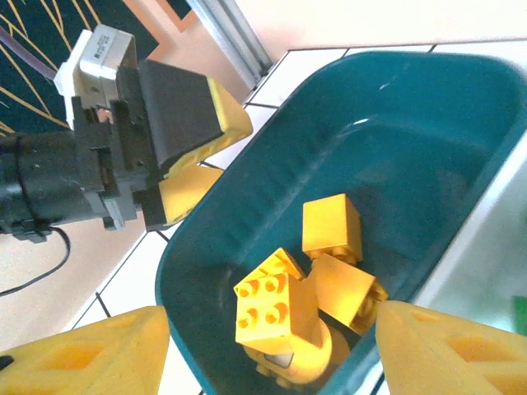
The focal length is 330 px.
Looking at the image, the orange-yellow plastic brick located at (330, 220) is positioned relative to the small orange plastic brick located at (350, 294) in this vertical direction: up.
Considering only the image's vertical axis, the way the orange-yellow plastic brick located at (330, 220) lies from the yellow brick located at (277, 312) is up.
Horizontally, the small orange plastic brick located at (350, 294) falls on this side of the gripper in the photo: right
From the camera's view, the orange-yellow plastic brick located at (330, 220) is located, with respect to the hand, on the right.
